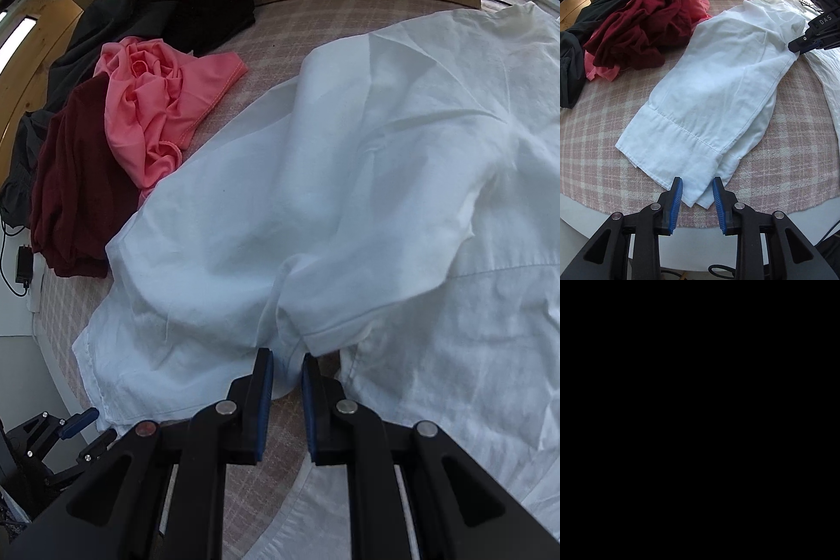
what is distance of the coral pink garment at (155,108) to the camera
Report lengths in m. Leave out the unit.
0.133
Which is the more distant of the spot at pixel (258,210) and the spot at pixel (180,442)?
spot at pixel (258,210)
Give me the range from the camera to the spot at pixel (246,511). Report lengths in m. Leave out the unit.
0.124
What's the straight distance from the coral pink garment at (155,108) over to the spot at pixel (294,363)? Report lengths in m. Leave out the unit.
0.175
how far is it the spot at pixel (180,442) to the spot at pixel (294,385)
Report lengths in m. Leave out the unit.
0.062
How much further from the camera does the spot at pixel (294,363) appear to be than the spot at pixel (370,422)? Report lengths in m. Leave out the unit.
0.045
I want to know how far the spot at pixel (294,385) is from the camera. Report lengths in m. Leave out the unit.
0.116
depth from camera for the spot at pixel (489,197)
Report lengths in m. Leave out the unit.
0.086
